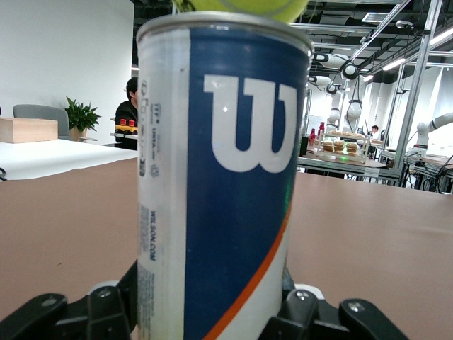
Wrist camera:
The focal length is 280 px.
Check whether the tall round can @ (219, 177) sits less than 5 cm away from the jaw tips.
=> Nope
